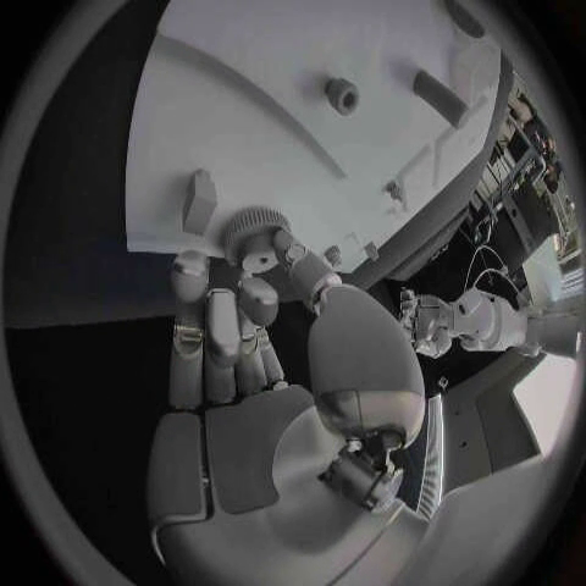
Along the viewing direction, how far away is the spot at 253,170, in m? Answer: 0.093 metres
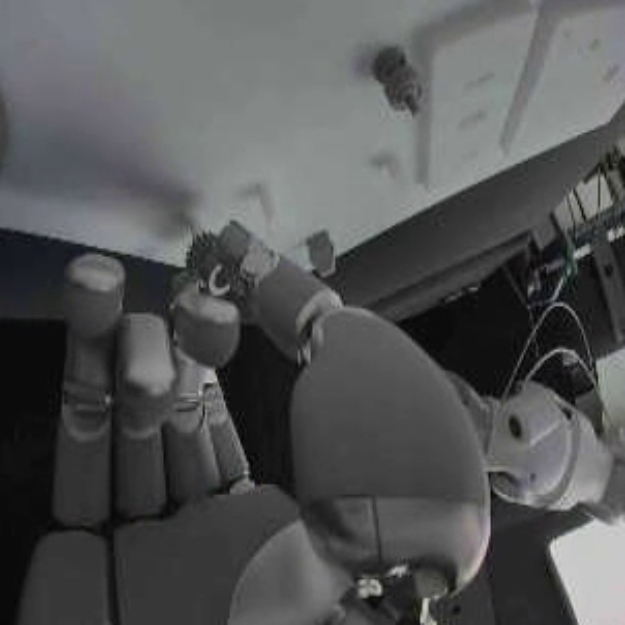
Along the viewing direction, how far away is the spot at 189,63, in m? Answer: 0.064 metres
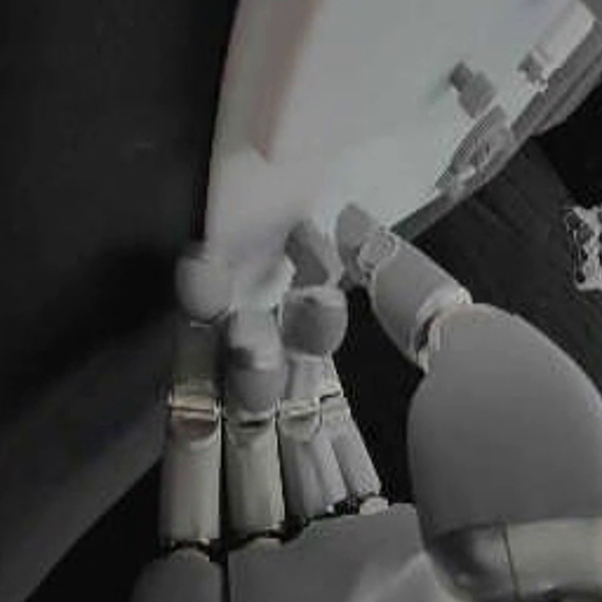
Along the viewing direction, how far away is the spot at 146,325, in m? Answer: 0.112 metres
